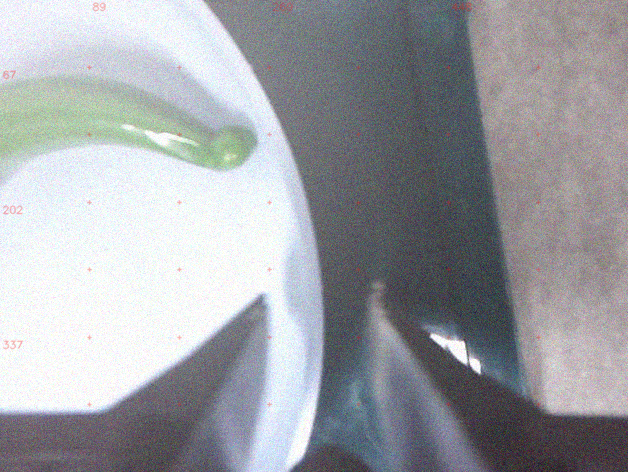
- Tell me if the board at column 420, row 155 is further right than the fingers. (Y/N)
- Y
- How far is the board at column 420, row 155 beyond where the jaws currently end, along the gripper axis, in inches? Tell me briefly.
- 0.9 inches ahead.
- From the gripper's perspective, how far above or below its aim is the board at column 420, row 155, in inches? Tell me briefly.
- Looks like 1.4 inches up.
